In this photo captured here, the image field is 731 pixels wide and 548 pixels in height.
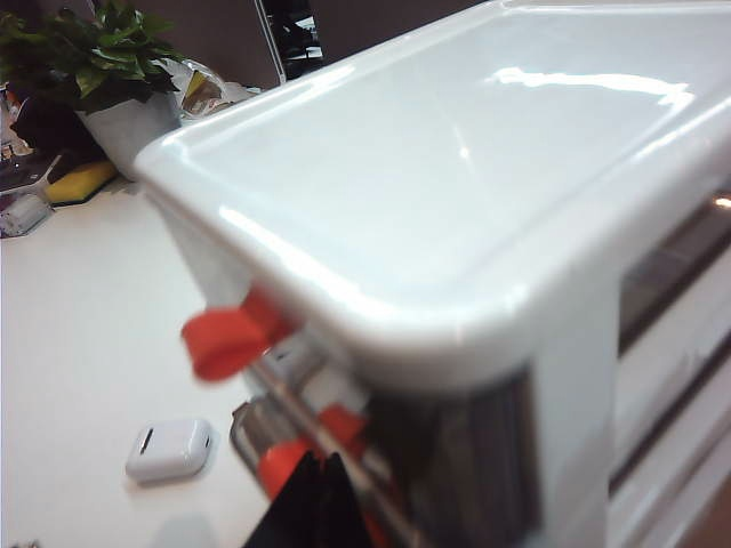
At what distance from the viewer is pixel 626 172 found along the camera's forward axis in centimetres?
8.1

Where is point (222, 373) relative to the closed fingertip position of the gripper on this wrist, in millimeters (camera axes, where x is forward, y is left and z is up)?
(14, 23, 16)

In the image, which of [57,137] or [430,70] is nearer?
[430,70]

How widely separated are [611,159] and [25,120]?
3.628 feet

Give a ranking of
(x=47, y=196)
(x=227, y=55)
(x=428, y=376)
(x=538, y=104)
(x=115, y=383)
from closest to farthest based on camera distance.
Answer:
(x=428, y=376) → (x=538, y=104) → (x=115, y=383) → (x=47, y=196) → (x=227, y=55)

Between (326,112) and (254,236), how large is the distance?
61 mm

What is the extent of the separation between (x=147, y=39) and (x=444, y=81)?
770 mm

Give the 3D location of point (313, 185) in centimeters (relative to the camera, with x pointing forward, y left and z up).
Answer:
(10.5, 1.2, 1.8)

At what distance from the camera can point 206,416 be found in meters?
0.405

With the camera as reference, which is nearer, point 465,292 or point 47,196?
point 465,292

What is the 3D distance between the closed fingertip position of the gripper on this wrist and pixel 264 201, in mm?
53

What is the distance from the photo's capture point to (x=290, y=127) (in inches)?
5.37

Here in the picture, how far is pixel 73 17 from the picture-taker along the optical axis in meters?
0.741

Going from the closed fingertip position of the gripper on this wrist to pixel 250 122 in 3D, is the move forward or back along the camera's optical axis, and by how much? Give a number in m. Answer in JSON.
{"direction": "forward", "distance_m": 0.050}

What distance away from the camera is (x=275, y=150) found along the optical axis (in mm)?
126

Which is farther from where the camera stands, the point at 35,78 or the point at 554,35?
the point at 35,78

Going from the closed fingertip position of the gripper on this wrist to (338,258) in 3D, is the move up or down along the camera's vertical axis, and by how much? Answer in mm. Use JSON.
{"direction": "up", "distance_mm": 39}

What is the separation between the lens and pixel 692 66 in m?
0.112

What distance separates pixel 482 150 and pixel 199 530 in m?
0.319

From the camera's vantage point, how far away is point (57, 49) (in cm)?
73.5

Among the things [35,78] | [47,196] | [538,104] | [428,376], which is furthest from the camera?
[47,196]

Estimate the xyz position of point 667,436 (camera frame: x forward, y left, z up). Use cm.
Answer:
(14.3, -8.1, -4.5)

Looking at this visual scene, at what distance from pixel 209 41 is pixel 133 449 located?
1.106 m

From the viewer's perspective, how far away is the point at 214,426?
1.295 ft

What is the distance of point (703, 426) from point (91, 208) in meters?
0.887

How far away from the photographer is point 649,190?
0.077m

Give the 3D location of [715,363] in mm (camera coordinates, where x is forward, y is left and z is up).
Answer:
(154, -102, -27)
